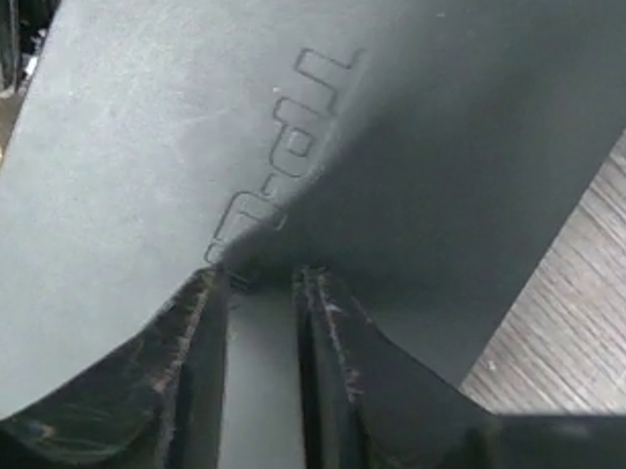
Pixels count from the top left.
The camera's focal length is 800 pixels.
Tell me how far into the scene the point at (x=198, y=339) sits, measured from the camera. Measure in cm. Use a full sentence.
Looking through the camera, the point at (x=198, y=339) is about 11.1 centimeters away.
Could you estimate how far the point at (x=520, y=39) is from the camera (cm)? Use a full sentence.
Relative to the camera, the point at (x=520, y=39) sits at a depth of 13.3 centimeters.
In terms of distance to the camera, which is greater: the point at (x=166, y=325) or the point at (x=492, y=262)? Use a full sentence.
Depth comparison of the point at (x=166, y=325) and the point at (x=492, y=262): the farther is the point at (x=492, y=262).
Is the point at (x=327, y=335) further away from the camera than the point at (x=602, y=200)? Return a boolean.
false
